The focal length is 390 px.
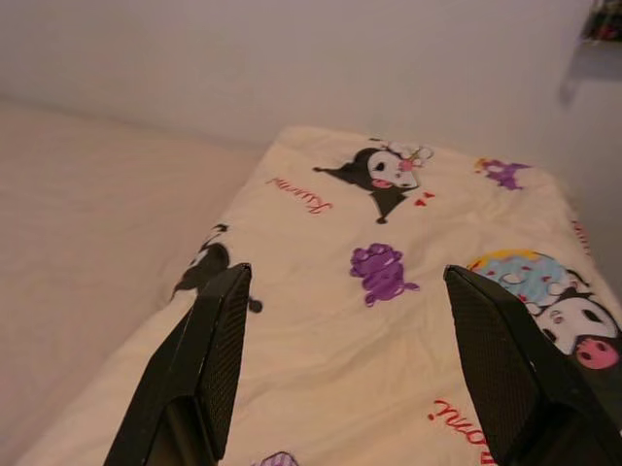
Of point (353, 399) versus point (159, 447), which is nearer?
point (159, 447)

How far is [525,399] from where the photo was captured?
7.0 cm

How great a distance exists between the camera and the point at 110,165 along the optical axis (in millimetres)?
847

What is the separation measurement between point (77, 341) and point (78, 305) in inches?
2.52

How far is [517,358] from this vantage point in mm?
73

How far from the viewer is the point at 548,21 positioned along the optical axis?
74.1 centimetres

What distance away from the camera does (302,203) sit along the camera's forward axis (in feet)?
2.27

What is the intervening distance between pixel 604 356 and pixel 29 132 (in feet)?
3.84

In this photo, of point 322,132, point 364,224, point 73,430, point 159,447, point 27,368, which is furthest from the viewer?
point 322,132

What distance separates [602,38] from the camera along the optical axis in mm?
715

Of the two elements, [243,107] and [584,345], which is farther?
[243,107]

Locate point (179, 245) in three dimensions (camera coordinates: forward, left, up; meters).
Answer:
(0.666, 0.221, -0.027)

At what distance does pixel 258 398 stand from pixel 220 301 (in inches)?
13.40

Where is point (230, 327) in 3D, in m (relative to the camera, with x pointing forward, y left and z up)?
(0.087, 0.018, -0.022)

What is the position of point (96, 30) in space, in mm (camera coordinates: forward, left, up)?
(886, 482, 448)

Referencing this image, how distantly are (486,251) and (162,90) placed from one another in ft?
2.55

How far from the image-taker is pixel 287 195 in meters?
0.71

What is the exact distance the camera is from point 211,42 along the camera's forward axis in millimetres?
850

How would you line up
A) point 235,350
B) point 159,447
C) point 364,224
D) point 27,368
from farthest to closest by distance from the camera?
point 364,224
point 27,368
point 235,350
point 159,447

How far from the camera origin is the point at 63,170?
830 millimetres

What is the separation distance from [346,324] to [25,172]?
76.4 centimetres

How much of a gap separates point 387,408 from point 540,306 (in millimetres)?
269

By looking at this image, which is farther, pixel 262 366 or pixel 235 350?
pixel 262 366
